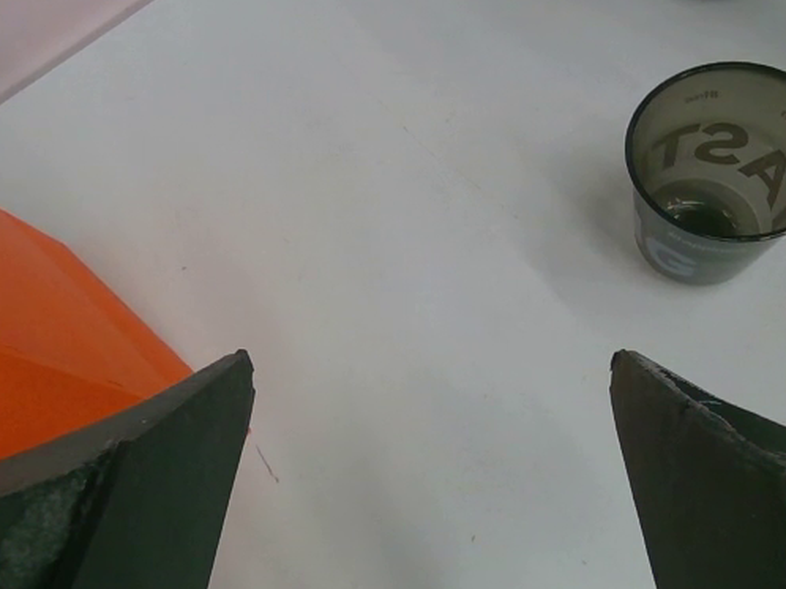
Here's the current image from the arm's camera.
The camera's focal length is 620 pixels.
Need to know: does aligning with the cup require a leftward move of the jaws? no
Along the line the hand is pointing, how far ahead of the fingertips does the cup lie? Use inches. 6.8 inches
